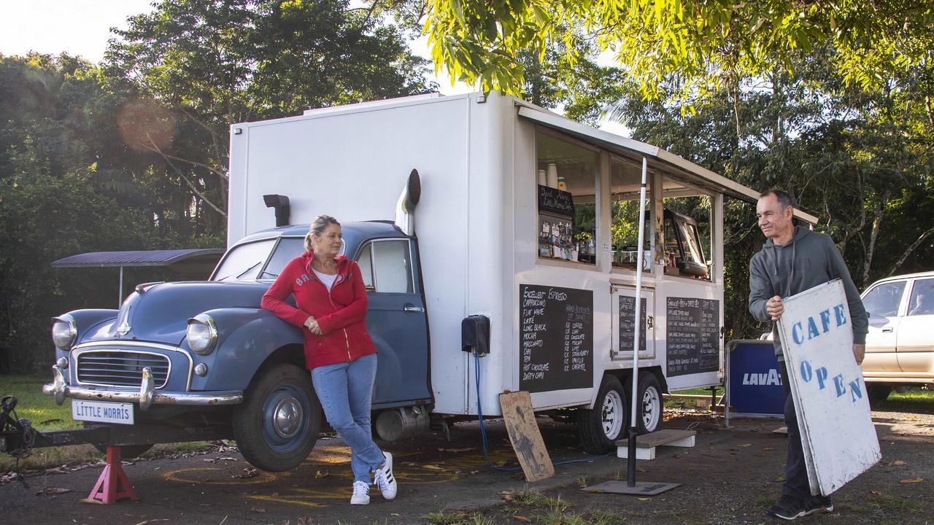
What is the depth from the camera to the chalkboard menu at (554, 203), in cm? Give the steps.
Edge pixels: (537, 198), (574, 205)
Real size across the line of sight ≈ 33.2 cm
Size in pixels = √((574 − 537)² + (205 − 198)²) = 38 px
Focal length ≈ 820 px
Depth = focal length × real size / size in pixels = 820 × 33.2 / 38 = 716.4 cm
